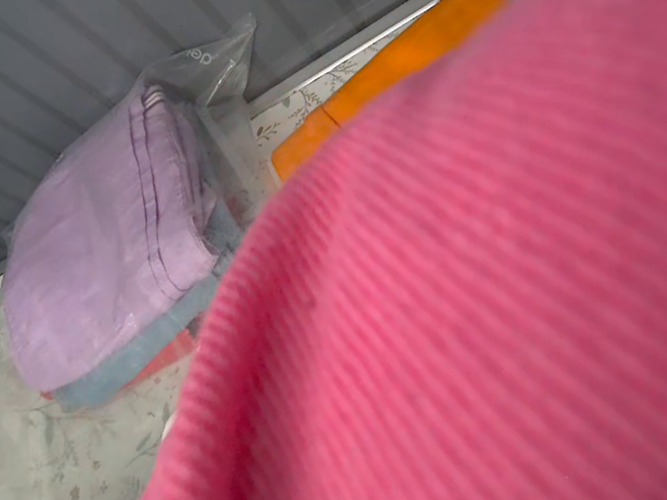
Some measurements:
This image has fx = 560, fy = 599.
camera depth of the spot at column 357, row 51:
60 cm.
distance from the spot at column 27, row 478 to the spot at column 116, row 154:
37 cm.
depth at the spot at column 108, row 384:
56 cm.
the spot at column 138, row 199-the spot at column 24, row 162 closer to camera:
The spot at column 138, row 199.
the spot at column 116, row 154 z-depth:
57 cm.
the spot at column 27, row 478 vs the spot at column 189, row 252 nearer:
The spot at column 189, row 252.
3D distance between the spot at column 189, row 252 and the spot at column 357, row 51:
27 cm.
